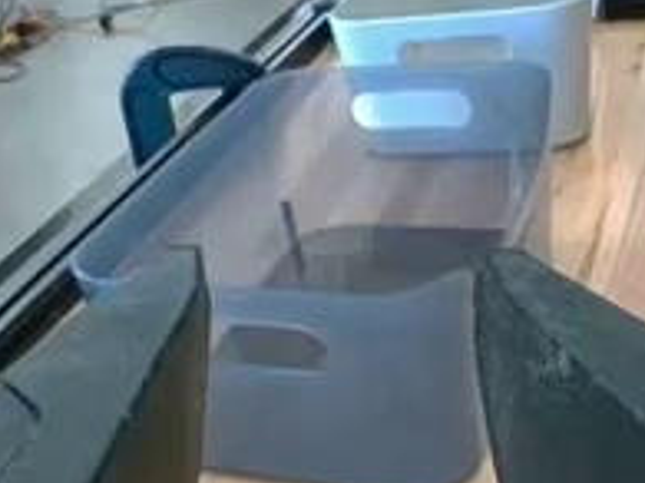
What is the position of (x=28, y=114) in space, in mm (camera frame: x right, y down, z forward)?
(-995, -429, 3539)

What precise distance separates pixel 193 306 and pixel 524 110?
0.482 m

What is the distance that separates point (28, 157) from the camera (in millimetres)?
3192

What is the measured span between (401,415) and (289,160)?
0.222m

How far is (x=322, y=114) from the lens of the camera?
0.566 meters

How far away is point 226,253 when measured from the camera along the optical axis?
1.615ft

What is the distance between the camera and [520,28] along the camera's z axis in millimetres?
534

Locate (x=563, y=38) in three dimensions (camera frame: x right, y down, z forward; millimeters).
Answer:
(120, -103, 537)

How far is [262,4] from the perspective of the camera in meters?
4.054

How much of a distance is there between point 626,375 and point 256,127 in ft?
1.496

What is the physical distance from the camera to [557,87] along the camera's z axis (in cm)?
55.5

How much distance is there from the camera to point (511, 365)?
9.6 centimetres

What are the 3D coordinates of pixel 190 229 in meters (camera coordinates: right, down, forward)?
(-0.058, -0.006, 0.466)

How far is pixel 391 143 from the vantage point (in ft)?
1.909

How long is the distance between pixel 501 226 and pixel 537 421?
16.75 inches

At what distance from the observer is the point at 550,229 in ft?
1.641

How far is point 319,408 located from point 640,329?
0.269 metres
